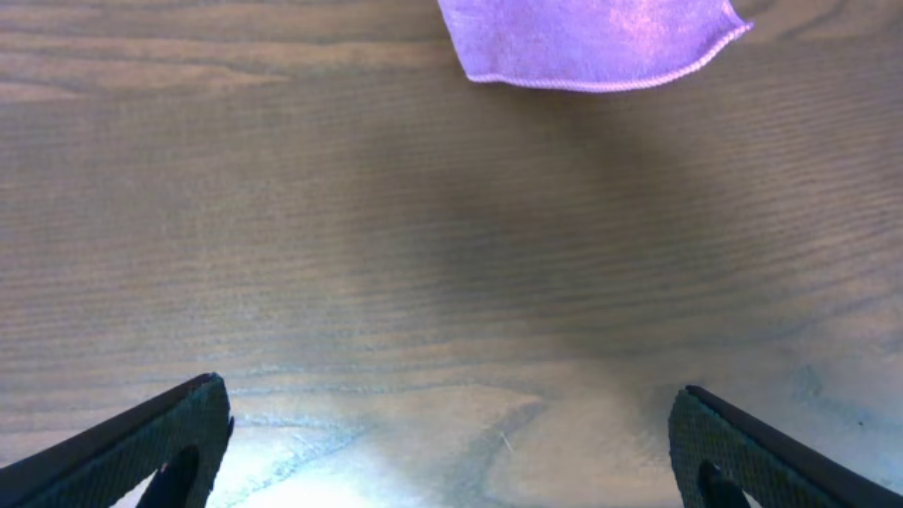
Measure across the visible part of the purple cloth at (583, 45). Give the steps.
True size ~ 14.1 cm
Endpoints: (455, 45), (724, 45)
Size in pixels = 724 - 455 = 269 px
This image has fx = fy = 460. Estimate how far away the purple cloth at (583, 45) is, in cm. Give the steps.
Depth = focal length * true size / size in pixels = 460 * 14.1 / 269 = 24.1 cm
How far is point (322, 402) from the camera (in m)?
0.209
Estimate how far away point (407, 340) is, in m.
0.217
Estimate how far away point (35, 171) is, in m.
0.226
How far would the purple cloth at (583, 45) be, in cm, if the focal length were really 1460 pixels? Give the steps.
Depth = focal length * true size / size in pixels = 1460 * 14.1 / 269 = 76.5 cm
